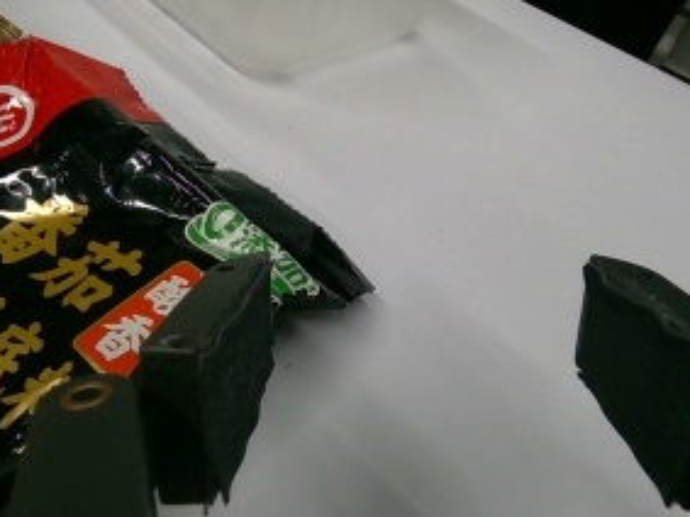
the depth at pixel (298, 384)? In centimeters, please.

About 16 cm

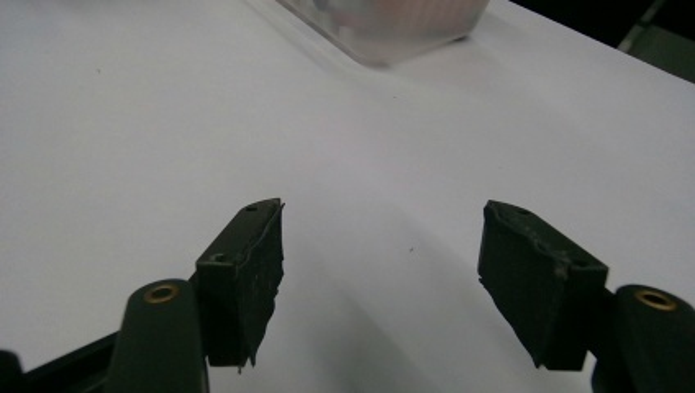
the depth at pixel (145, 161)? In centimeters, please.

About 18 cm

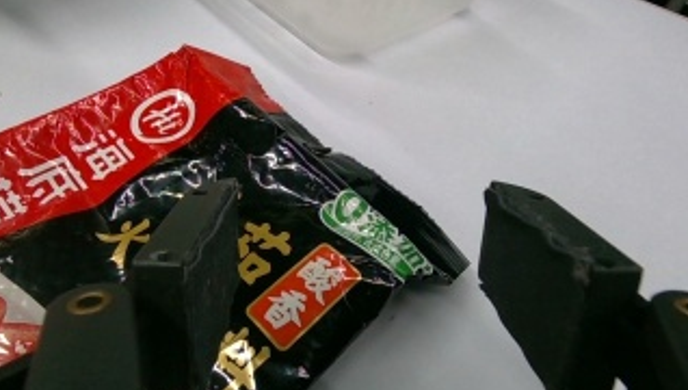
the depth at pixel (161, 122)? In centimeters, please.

About 18 cm

